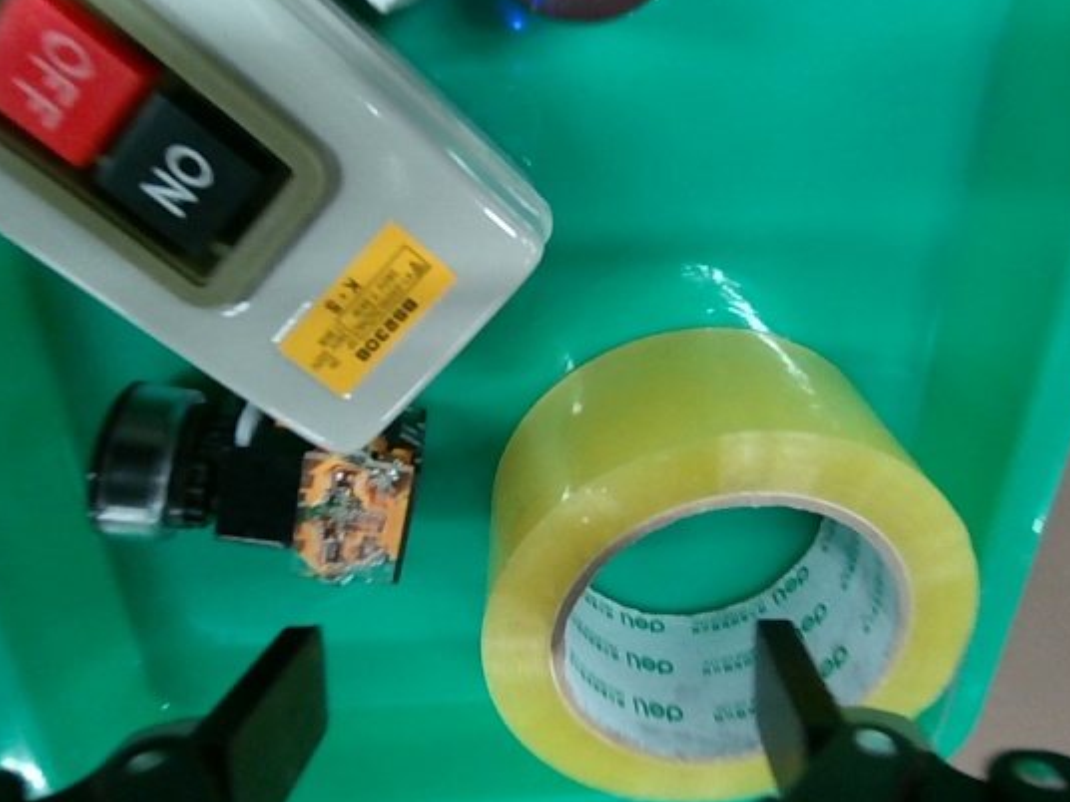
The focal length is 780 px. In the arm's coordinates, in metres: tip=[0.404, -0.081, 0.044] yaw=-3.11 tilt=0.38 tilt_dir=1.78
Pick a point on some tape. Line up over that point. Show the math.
Tape: pixel (725, 461)
Where the gripper would land: (542, 636)
Offset right in the picture ≈ 0.037 m
Offset up in the picture ≈ 0.041 m
Picture right, in the arm's axes = (cos(yaw), sin(yaw)) = (cos(-3.11), sin(-3.11)) = (-1.000, -0.032)
Picture up, in the arm's axes = (-sin(yaw), cos(yaw)) = (0.032, -1.000)
Move = offset right × picture right + offset up × picture up = 0.037 × (-1.000, -0.032) + 0.041 × (0.032, -1.000) = (-0.036, -0.042) m
New position = tip + move = (0.404, -0.081) + (-0.036, -0.042) = (0.368, -0.123) m
Length of the move = √((-0.036)² + (-0.042)²) = 0.055 m
Lined up before moving (within 0.02 m)? 0.055 ≥ 0.02, so no
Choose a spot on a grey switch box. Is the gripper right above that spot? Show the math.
Grey switch box: pixel (206, 162)
Where the gripper would land: (542, 636)
Offset right in the picture ≈ -0.044 m
Offset up in the picture ≈ 0.104 m
Picture right, in the arm's axes = (cos(yaw), sin(yaw)) = (cos(-3.11), sin(-3.11)) = (-1.000, -0.032)
Picture up, in the arm's axes = (-sin(yaw), cos(yaw)) = (0.032, -1.000)
Move = offset right × picture right + offset up × picture up = -0.044 × (-1.000, -0.032) + 0.104 × (0.032, -1.000) = (0.047, -0.103) m
New position = tip + move = (0.404, -0.081) + (0.047, -0.103) = (0.451, -0.184) m
Length of the move = √(0.047² + (-0.103)²) = 0.113 m
Lined up (within 0.02 m)? 0.113 ≥ 0.02, so no
